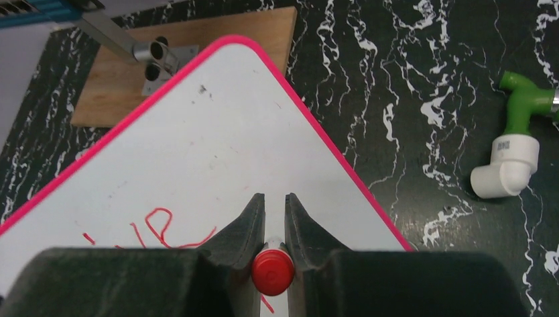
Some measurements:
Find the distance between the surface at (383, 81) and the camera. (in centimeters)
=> 39.9 centimeters.
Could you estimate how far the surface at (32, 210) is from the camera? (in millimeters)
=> Roughly 217 millimeters.
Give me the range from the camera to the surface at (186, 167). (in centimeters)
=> About 22.9 centimeters from the camera.
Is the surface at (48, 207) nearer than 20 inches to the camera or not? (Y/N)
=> Y.
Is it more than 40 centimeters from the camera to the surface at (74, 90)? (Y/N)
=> Y.
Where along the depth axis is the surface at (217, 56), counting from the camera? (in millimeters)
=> Its depth is about 212 millimeters.
